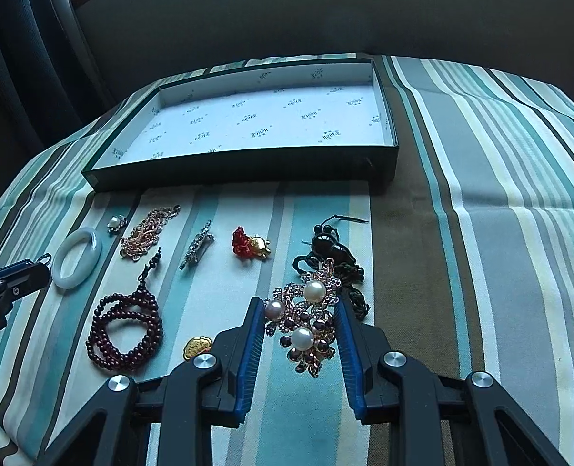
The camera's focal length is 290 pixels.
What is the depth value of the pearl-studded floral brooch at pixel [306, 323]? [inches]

4.6 in

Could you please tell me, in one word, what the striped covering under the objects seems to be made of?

Fabric

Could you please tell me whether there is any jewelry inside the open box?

No, it looks empty.

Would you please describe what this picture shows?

A gripper with blue-tipped fingers is at a pearl-studded piece of jewelry above a striped cloth, with other jewelry pieces and an open, shallow box with a white patterned interior nearby.

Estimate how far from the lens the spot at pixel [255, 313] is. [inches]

4.3 in

